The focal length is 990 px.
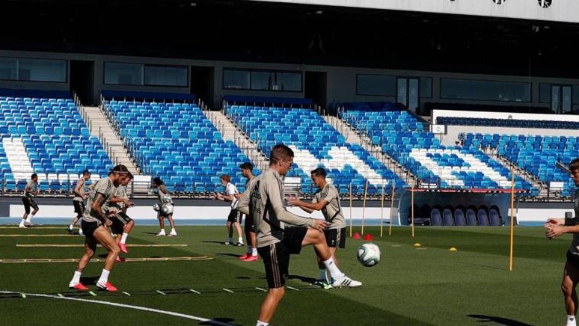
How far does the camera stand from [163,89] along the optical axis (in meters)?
59.9

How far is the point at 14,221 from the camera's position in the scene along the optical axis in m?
40.5

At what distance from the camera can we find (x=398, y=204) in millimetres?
46073

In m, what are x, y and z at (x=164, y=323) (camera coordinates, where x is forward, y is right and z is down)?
(12.78, -1.61, 2.06)

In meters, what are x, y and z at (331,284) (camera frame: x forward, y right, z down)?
(16.92, 0.71, 2.08)

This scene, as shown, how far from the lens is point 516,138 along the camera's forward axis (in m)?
59.6

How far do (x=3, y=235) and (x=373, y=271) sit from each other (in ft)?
49.8

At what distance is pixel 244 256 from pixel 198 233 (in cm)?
1117

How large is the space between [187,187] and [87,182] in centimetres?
534

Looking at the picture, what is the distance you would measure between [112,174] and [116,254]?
4.63 ft

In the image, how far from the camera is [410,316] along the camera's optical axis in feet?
44.3

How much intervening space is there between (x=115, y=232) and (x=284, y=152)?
12.2 metres

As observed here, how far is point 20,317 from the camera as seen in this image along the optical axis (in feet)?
43.5

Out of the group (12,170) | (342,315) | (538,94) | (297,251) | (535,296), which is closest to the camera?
(297,251)

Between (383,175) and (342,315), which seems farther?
(383,175)

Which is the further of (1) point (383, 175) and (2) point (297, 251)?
(1) point (383, 175)

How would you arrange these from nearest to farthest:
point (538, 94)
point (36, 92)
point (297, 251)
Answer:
point (297, 251), point (36, 92), point (538, 94)

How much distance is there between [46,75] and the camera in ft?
190

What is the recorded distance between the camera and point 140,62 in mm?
59157

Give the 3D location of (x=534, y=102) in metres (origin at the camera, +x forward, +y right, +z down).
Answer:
(66.82, 16.62, -4.14)

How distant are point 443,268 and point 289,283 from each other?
4793mm

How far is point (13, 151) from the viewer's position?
47899 mm

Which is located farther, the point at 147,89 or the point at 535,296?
the point at 147,89
